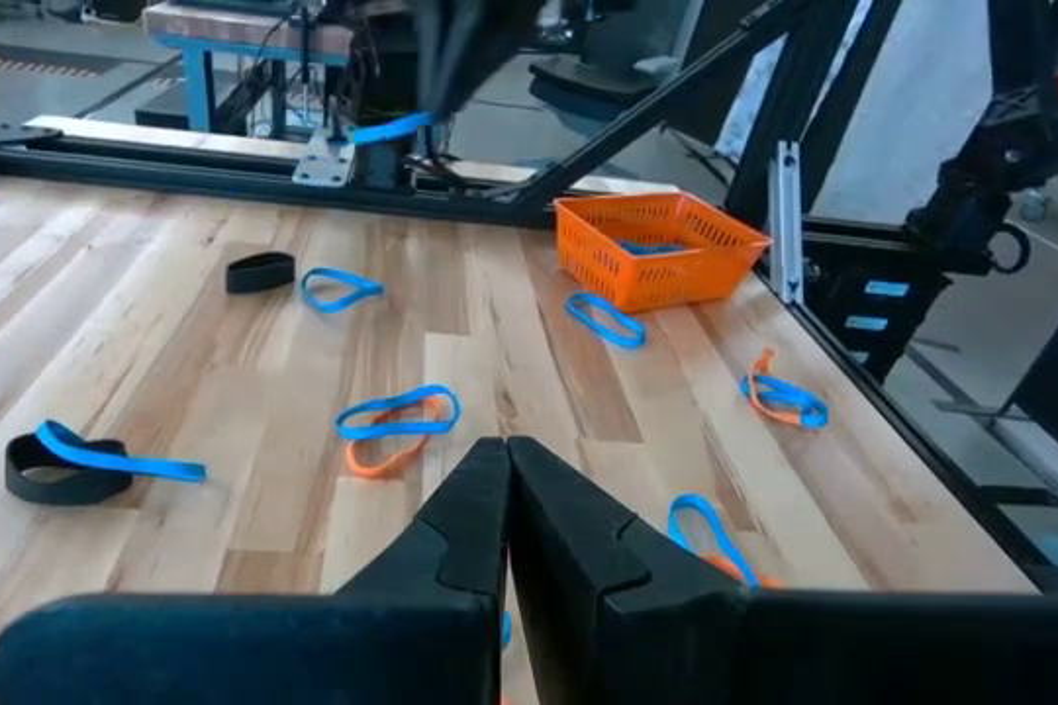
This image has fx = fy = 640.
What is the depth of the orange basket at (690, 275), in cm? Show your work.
Real size ≈ 16.8 cm
Edges: (559, 257), (769, 246)
Apparent size = √((769 − 559)² + (257 − 246)²) = 210 px
Depth = focal length × real size / apparent size = 640 × 16.8 / 210 = 51.2 cm
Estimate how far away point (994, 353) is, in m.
2.296
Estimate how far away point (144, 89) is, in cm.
364.3
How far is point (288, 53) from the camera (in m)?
1.486
